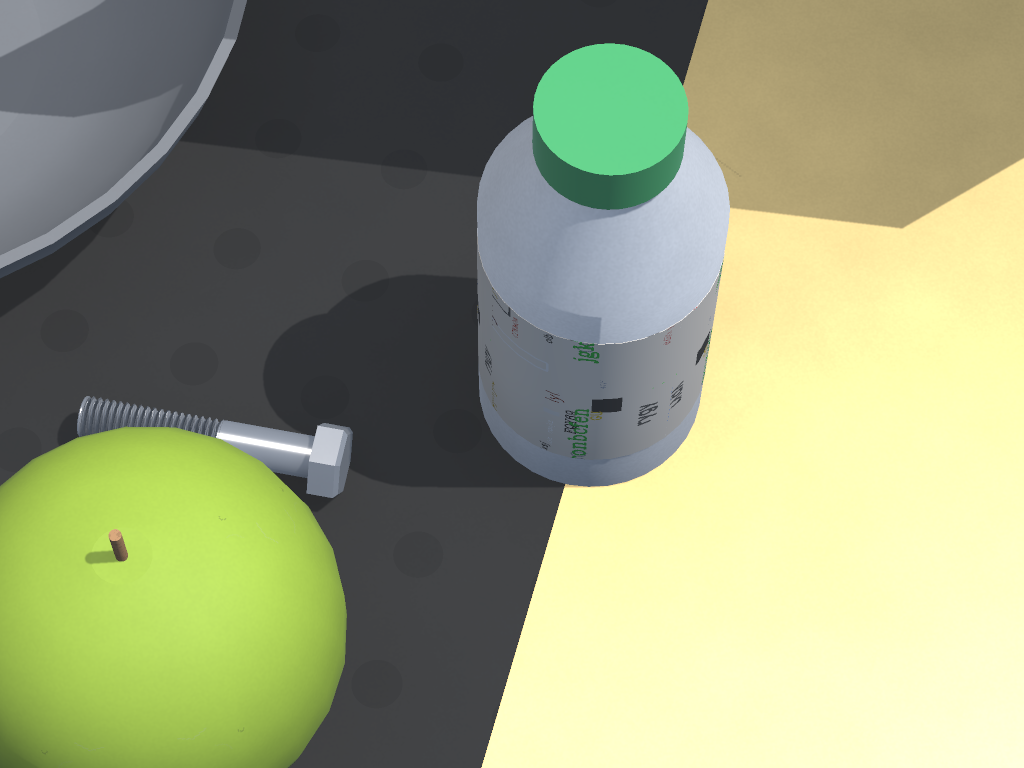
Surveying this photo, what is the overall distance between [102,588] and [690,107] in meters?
0.216

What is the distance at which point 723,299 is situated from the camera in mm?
622

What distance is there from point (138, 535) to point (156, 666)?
26 millimetres

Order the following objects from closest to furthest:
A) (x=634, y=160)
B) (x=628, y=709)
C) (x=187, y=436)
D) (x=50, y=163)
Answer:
(x=634, y=160) < (x=187, y=436) < (x=628, y=709) < (x=50, y=163)

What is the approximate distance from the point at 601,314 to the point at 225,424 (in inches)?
4.33

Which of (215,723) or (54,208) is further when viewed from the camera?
(54,208)

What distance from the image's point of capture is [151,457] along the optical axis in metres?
0.523

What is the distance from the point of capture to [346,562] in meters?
0.591

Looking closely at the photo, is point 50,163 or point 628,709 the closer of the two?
point 628,709

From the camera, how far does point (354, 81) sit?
0.648 metres

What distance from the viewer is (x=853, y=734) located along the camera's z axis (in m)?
0.574

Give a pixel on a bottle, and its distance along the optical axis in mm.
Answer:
(598, 270), 518 mm

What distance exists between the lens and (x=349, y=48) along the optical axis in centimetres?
65.2

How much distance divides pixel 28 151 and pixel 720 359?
17.5cm

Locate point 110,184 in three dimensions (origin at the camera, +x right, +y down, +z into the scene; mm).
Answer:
(-93, -46, 605)

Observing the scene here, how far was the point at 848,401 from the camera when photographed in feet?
2.001

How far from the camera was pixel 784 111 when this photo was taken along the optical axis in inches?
25.41

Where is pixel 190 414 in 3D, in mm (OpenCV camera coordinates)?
(-75, 7, 607)
